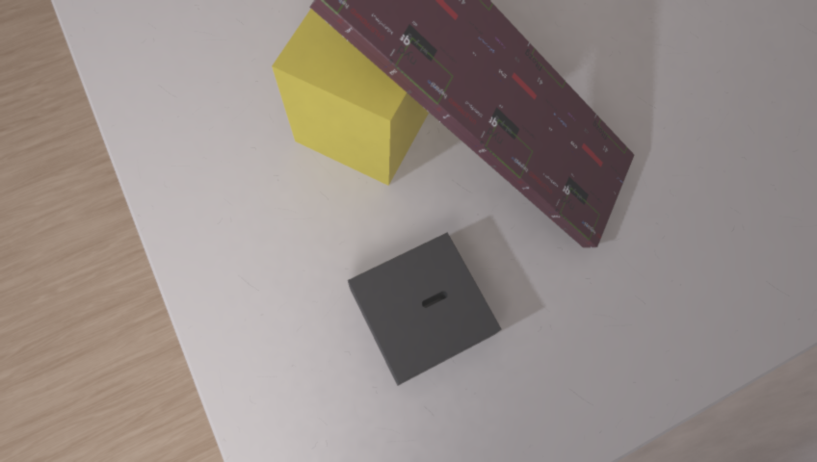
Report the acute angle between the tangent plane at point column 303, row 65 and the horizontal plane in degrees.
0°
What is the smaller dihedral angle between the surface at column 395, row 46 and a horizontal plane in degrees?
33°
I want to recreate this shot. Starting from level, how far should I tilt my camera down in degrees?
71°
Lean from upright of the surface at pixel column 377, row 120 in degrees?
1°
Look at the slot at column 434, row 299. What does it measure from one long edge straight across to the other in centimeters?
0.5 centimeters
